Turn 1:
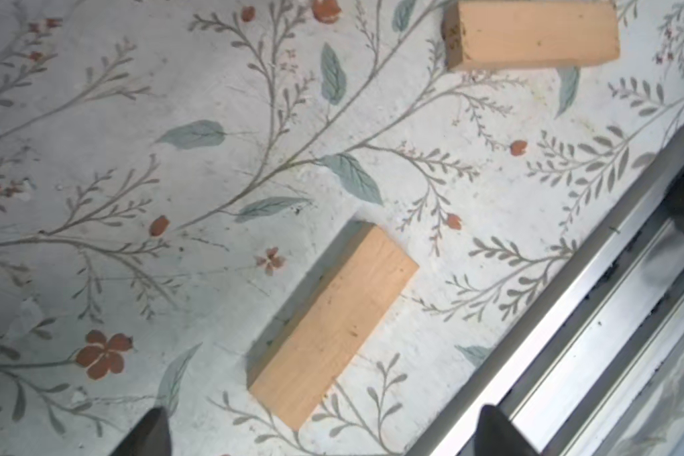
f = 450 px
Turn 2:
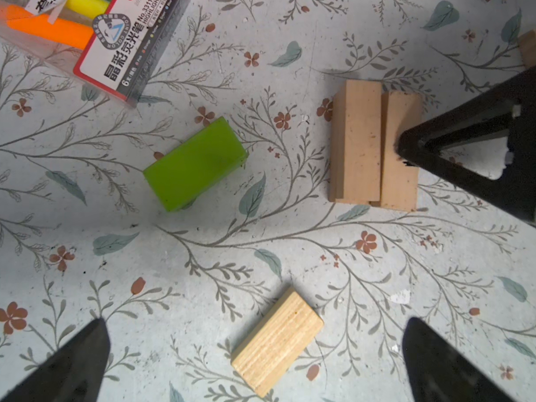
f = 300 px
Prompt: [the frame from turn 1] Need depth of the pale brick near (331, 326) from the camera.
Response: 173 mm

